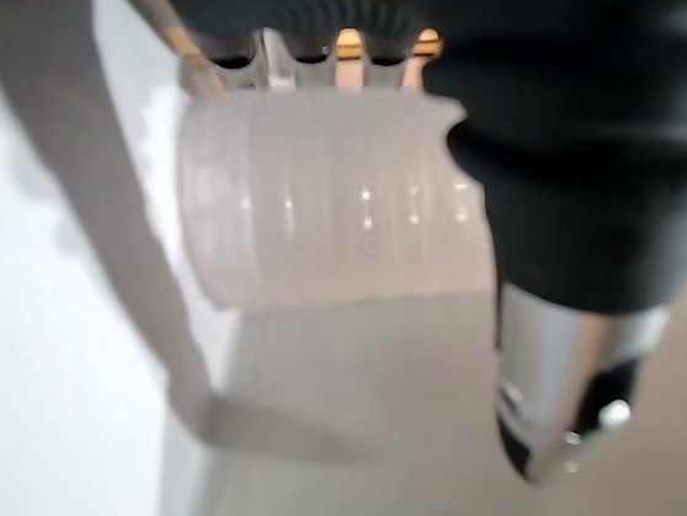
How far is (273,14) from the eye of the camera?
0.263ft

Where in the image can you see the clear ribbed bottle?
(330, 202)

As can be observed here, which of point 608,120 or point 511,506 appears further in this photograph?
point 511,506

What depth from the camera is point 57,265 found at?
0.230 feet

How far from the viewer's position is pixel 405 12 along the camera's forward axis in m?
0.064

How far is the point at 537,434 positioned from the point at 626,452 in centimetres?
5.3

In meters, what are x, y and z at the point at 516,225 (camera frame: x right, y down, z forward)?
(0.028, -0.005, 0.062)

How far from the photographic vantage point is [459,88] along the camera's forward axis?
0.197 feet

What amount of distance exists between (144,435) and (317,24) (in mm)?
100

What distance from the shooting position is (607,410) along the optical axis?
7.1 centimetres

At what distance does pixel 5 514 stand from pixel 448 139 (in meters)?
0.091

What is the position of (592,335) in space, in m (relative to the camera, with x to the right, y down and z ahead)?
(0.042, 0.013, 0.063)

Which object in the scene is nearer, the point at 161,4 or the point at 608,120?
the point at 608,120

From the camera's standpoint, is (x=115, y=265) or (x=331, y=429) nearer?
(x=115, y=265)

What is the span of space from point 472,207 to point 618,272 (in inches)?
2.00

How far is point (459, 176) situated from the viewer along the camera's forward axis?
0.340ft

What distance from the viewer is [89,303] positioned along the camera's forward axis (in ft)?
0.255

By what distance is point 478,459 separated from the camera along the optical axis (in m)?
0.110
